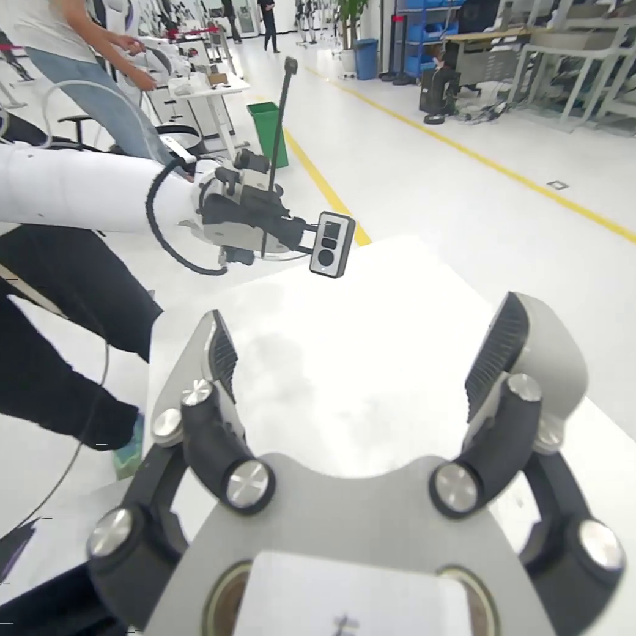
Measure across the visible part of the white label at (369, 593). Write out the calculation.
Actual size ≈ 3.6 cm
Endpoints: (244, 593), (465, 593)
Size in the image = 465 − 244 = 221 px
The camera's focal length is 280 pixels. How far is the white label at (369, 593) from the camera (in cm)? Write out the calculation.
Distance = focal length × actual size / size in the image = 280 × 3.6 / 221 = 4.6 cm
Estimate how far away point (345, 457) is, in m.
0.358
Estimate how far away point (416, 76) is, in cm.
450.6
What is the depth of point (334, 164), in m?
2.650
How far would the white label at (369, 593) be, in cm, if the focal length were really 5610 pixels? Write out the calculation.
Distance = focal length × actual size / size in the image = 5610 × 3.6 / 221 = 91.4 cm
